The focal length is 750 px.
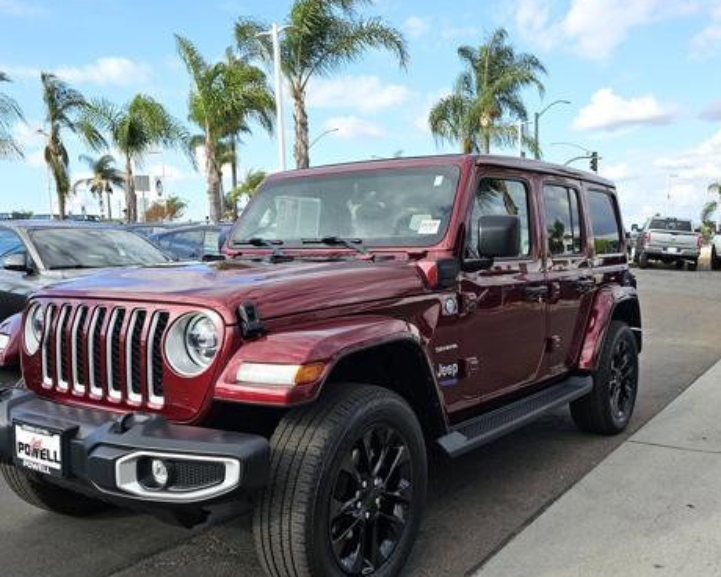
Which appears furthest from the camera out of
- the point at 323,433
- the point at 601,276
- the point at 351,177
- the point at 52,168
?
the point at 52,168

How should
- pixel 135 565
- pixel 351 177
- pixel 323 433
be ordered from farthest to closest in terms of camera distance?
pixel 351 177 > pixel 135 565 > pixel 323 433

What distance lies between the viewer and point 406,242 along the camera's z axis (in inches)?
149

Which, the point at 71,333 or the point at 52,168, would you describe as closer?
the point at 71,333

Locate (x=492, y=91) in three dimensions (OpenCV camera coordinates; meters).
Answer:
(5.49, -8.18, 31.89)

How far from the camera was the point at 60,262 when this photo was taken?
22.9ft

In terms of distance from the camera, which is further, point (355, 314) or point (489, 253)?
point (489, 253)

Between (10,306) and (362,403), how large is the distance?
5279mm

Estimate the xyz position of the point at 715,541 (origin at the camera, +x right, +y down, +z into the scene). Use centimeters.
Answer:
(169, 121, 362)

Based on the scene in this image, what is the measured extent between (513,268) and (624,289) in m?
1.90

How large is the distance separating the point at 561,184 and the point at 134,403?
3.33 metres

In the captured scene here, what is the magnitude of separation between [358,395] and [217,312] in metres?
0.61

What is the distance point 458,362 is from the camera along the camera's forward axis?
364cm

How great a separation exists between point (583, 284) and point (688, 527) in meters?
1.77

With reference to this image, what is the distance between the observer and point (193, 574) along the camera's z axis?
3.19m

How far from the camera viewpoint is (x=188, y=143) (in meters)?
27.8

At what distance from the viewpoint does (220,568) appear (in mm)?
3251

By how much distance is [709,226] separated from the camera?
7161 cm

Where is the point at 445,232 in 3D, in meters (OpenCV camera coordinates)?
(0.42, -0.27, 3.73)

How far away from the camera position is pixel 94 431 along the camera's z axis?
2602mm

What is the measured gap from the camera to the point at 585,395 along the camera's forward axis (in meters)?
5.02

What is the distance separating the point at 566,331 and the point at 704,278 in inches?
749

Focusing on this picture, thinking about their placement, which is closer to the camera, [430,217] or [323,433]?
[323,433]
